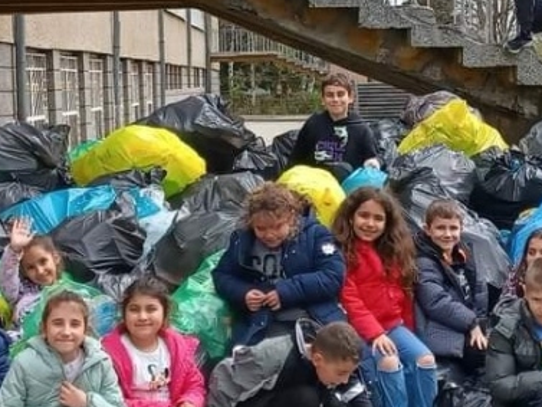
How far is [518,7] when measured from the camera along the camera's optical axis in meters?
7.21

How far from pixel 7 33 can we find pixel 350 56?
461 centimetres

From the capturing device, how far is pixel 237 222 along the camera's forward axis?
503 cm

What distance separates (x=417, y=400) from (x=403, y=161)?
2377mm

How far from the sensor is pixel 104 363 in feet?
11.2

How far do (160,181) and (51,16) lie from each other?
6.47 metres

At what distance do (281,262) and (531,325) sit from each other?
99 cm

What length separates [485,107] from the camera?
7.83m

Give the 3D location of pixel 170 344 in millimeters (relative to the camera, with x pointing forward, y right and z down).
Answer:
(3660, -354, 494)

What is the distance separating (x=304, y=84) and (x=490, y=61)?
26940 mm

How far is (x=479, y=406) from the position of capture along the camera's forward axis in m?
4.00

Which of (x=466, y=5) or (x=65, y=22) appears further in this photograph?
(x=65, y=22)

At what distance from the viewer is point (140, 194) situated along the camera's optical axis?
5731mm

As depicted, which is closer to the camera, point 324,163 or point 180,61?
point 324,163

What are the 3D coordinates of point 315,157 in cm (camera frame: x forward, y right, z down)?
(627, 27, -28)

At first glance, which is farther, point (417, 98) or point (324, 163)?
point (417, 98)

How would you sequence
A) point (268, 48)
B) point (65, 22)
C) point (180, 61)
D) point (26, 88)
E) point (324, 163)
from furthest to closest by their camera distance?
point (268, 48), point (180, 61), point (65, 22), point (26, 88), point (324, 163)

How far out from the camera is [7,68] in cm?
1071

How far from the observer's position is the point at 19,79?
10.2 meters

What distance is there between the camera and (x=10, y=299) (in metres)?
4.43

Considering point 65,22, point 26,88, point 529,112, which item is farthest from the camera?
point 65,22

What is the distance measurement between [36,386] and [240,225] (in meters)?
1.39

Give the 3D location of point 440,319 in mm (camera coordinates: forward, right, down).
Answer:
(4255, 685, 471)
